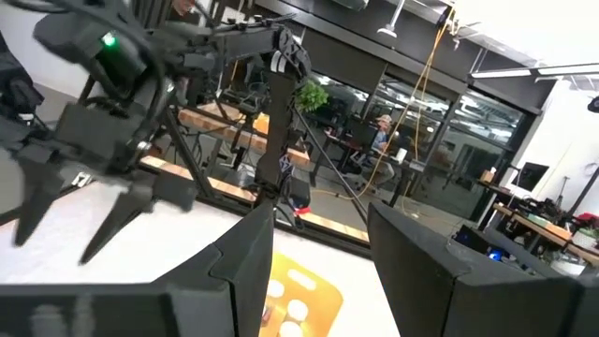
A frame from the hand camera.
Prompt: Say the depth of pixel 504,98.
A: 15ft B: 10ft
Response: A

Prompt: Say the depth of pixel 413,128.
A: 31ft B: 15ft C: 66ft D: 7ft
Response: B

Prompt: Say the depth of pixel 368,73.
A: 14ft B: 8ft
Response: A

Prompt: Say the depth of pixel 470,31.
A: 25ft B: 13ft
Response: B

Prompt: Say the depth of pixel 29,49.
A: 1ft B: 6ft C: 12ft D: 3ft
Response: C

